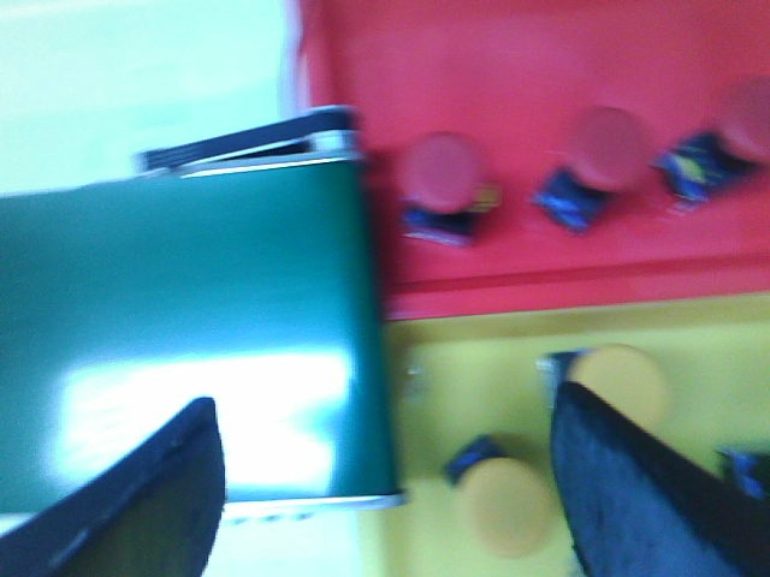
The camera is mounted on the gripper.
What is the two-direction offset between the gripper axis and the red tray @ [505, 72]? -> 7.3 cm to the right, 6.0 cm up.
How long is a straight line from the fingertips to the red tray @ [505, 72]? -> 28.8 cm.
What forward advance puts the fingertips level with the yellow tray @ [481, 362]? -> 18.6 cm.
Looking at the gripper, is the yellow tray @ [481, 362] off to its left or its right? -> Right.
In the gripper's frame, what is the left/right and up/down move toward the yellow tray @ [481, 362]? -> 5.3 cm to the right, 8.7 cm down.
